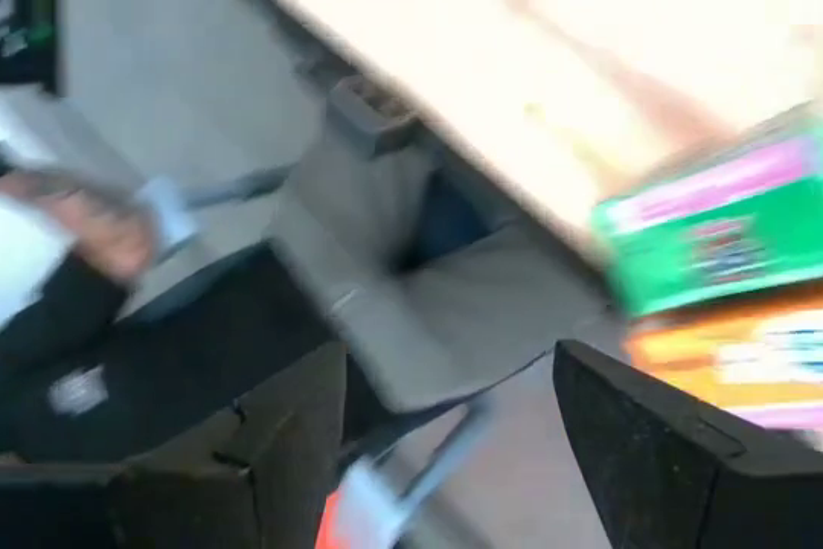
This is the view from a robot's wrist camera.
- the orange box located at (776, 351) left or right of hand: right
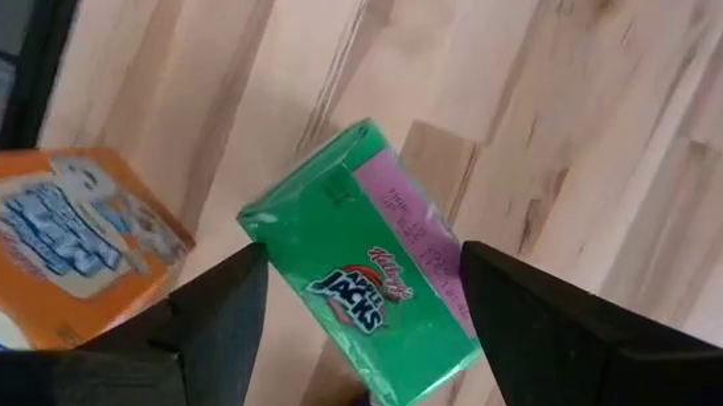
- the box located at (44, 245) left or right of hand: left
